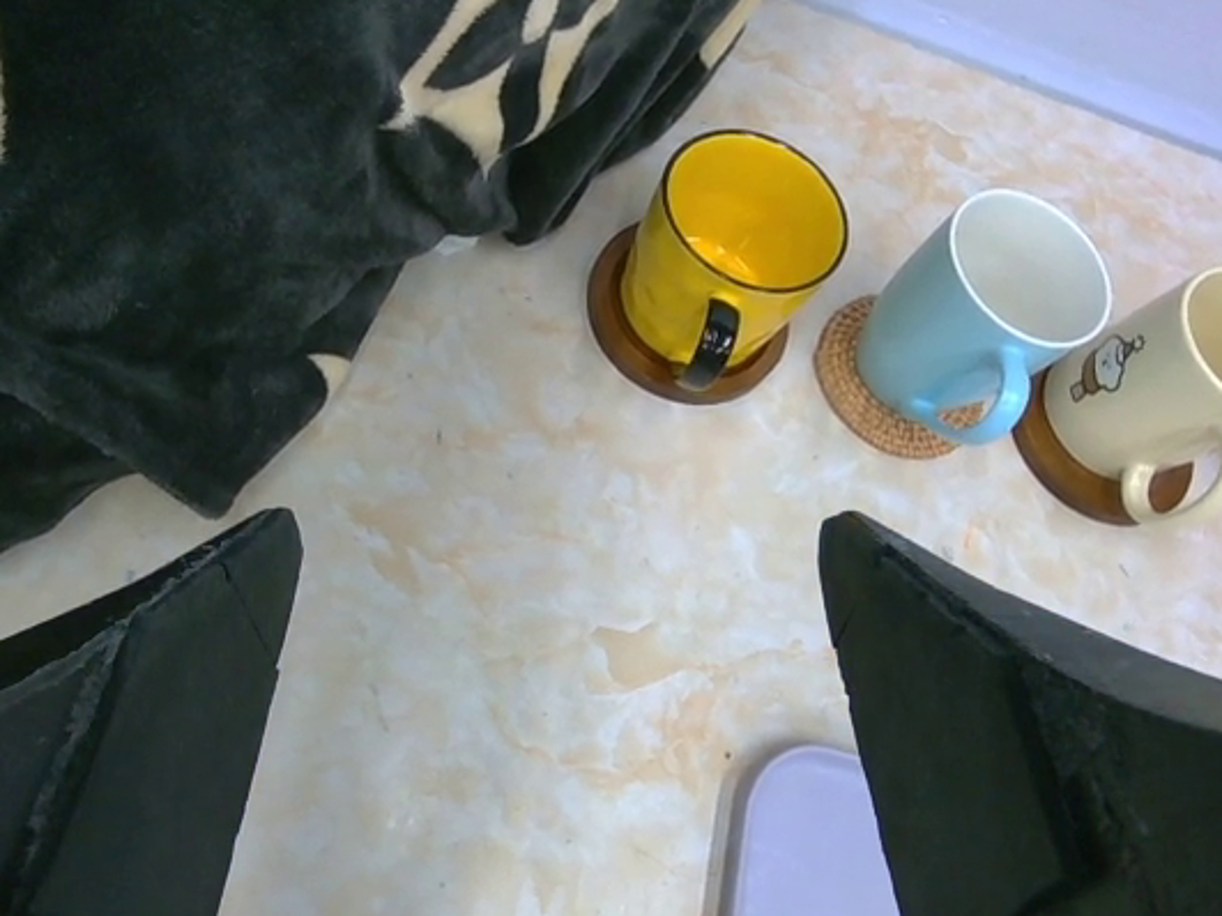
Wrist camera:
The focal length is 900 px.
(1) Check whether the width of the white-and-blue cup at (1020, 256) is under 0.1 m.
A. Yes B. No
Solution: A
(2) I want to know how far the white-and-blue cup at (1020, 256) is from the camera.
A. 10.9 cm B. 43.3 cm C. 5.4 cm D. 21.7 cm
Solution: B
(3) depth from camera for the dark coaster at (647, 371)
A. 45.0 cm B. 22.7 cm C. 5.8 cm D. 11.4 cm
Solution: A
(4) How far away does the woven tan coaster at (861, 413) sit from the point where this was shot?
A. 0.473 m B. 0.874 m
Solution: A
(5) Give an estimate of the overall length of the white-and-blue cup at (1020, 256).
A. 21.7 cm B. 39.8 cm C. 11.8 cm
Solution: C
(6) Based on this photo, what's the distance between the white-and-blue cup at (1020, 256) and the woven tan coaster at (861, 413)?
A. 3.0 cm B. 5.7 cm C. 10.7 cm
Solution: C
